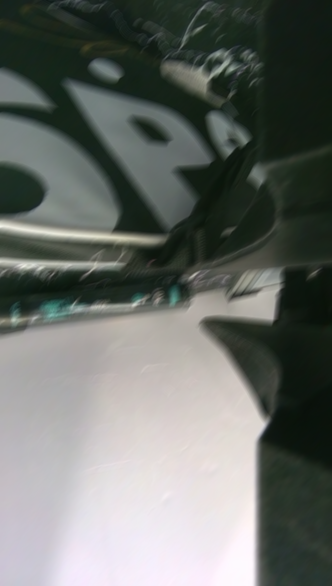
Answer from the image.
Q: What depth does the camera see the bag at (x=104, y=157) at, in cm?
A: 14.2 cm
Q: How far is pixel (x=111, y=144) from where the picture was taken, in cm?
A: 14.9 cm
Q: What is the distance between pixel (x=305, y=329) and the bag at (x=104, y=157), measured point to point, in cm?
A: 11.7 cm
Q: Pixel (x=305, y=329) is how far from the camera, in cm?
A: 10.3 cm
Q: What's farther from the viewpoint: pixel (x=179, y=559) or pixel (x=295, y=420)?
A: Pixel (x=179, y=559)
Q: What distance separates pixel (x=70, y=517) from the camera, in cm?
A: 58.2 cm
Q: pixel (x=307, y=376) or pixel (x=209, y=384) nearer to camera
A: Pixel (x=307, y=376)
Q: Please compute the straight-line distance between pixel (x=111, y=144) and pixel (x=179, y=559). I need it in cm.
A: 73.0 cm
